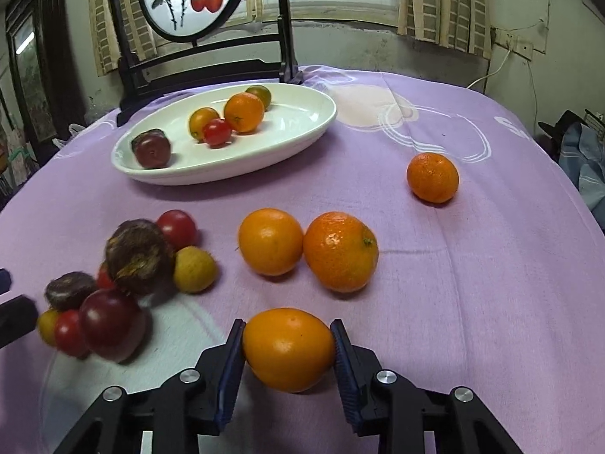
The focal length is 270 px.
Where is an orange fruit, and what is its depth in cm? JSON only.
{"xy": [288, 346], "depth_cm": 9.5}
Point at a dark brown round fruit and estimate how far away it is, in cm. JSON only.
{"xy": [66, 293], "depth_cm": 12.7}
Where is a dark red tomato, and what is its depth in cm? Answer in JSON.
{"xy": [217, 131], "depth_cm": 23.9}
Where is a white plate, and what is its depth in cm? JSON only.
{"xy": [298, 116], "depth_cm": 28.8}
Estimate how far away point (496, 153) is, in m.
0.226
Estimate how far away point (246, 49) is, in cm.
81.0
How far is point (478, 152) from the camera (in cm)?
22.8
